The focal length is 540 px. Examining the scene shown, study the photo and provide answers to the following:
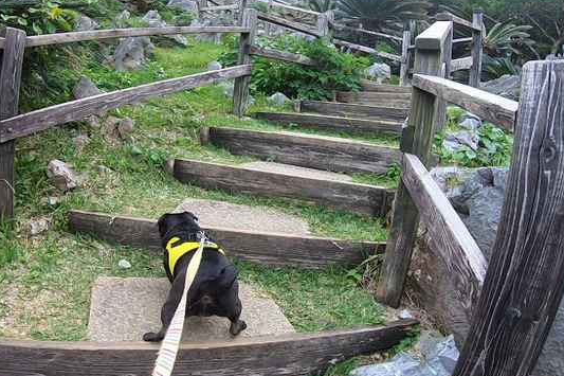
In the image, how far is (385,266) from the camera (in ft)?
8.45

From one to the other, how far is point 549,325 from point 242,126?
3.40 m

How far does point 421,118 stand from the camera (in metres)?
2.48

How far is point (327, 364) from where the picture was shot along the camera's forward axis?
223cm

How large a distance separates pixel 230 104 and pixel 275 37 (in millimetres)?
2814

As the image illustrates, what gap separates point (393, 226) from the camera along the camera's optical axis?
8.34ft

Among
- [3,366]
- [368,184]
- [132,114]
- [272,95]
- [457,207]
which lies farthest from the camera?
[272,95]

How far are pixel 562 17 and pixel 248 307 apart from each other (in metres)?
23.0

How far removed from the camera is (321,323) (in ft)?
7.70

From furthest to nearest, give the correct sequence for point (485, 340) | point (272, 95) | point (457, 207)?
point (272, 95)
point (457, 207)
point (485, 340)

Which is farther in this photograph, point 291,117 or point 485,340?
point 291,117

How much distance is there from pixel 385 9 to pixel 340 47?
568cm

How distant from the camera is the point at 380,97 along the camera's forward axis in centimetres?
644

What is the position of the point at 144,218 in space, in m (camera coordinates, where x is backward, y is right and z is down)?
(-2.74, -0.70, 0.16)

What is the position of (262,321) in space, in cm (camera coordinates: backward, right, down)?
(-229, -8, 56)

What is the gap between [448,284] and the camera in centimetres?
235

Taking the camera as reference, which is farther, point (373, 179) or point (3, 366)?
point (373, 179)

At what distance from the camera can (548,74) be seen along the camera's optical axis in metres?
1.24

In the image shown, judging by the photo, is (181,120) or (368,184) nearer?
(368,184)

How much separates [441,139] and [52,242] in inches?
94.1

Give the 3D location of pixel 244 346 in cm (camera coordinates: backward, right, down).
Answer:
(-206, -14, 60)

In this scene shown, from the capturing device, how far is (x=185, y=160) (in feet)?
11.7

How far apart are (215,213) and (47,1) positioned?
1.40 meters
